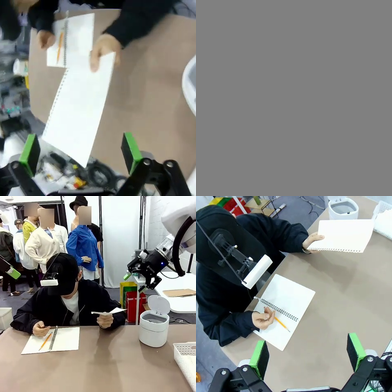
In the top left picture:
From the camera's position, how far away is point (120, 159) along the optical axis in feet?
1.76

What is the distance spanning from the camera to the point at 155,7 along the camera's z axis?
30.5 centimetres

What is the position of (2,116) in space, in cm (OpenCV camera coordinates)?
(-209.9, 40.2, 278.2)

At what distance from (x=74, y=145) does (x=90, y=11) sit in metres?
0.46

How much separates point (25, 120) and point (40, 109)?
2720 mm

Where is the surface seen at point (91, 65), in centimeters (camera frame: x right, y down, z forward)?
(-1.5, -7.3, 32.2)

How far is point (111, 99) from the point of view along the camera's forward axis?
20.04 inches

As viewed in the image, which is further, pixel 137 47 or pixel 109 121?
pixel 109 121

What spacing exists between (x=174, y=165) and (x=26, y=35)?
2630mm

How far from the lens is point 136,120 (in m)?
0.46

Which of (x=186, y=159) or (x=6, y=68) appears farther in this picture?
(x=6, y=68)

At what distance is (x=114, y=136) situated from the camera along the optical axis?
534 millimetres

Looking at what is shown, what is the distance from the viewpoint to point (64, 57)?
2.084 feet

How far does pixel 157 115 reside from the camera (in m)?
0.41

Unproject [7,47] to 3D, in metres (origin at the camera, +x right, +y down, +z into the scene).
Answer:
(-1.848, -1.061, 2.542)

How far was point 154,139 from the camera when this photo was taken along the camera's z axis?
427mm

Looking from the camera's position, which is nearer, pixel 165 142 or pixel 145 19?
pixel 145 19

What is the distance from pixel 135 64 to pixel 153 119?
0.17 m

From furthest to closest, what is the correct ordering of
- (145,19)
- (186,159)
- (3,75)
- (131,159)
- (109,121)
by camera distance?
(3,75) → (109,121) → (186,159) → (145,19) → (131,159)

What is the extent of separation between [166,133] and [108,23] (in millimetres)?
394

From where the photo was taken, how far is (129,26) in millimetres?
332

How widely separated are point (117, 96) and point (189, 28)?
0.31 m

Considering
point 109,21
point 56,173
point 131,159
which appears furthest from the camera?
point 56,173
